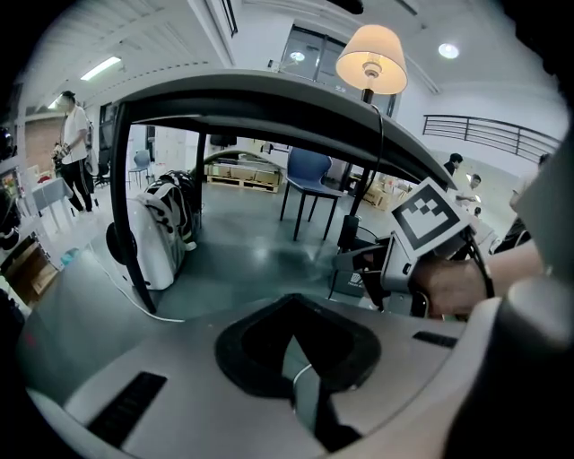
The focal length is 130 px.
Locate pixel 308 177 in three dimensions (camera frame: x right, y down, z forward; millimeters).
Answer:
(169, -488, 1224)

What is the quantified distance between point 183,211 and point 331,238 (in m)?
1.180

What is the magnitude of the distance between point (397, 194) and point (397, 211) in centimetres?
452.8

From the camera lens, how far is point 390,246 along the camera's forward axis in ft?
0.416

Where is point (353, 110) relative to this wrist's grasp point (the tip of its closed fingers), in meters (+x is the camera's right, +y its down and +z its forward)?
(0.101, -0.257, 0.066)

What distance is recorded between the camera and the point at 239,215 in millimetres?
1252

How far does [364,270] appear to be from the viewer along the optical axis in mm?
162

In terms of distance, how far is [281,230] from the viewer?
1174mm

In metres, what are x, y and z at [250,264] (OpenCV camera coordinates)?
(-0.233, 0.209, 0.772)

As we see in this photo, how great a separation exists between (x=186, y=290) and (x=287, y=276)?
1.729ft

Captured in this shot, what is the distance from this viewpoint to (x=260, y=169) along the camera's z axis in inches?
80.68

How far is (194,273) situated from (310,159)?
123.5 centimetres

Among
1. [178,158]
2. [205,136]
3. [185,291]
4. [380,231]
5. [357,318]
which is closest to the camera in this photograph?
[357,318]

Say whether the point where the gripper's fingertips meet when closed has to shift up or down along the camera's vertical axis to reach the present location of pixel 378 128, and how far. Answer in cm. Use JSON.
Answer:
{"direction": "up", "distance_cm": 24.8}

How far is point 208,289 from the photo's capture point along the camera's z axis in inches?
22.19

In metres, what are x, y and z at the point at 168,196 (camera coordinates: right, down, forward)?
(-0.579, -0.153, 0.509)

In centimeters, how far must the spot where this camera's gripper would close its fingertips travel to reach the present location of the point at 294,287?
64.2

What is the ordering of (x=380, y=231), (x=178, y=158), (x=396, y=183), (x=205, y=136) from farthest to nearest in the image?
(x=396, y=183) > (x=178, y=158) > (x=380, y=231) > (x=205, y=136)

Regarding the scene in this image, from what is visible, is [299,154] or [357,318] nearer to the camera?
[357,318]

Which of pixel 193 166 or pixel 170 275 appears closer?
pixel 170 275

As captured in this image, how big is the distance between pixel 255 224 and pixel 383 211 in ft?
11.027

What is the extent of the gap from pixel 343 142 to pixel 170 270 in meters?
0.799

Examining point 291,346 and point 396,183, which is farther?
point 396,183

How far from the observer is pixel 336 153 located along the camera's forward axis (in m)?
0.647

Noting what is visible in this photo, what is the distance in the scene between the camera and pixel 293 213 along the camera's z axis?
1562 millimetres

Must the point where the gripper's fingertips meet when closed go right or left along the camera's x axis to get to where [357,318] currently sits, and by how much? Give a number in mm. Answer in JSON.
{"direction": "right", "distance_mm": 30}

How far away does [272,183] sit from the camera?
84.47 inches
